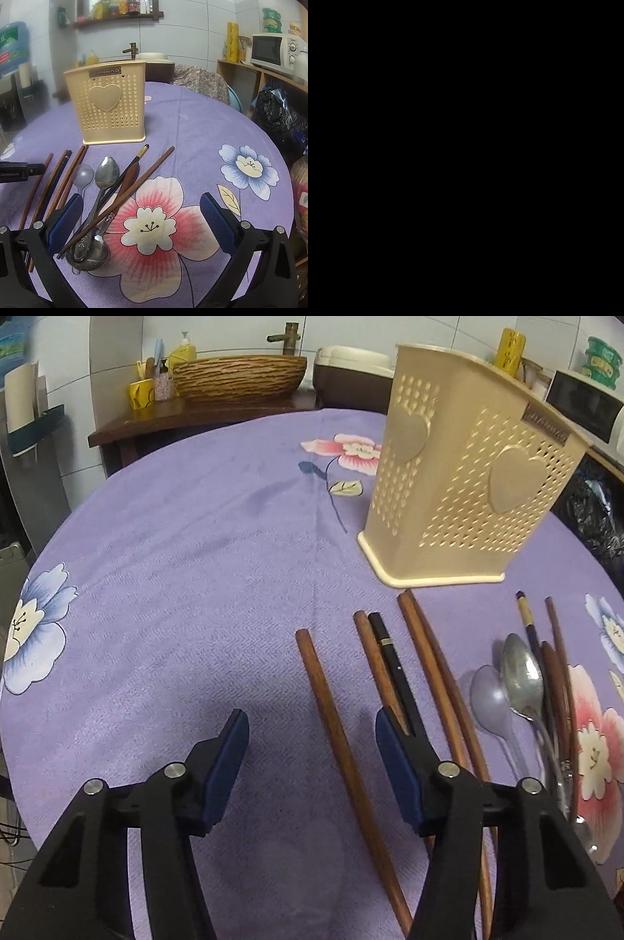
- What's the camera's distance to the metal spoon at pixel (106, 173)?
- 204 mm
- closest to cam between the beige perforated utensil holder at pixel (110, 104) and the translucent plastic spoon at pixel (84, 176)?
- The translucent plastic spoon
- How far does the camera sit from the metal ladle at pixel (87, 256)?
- 113 mm
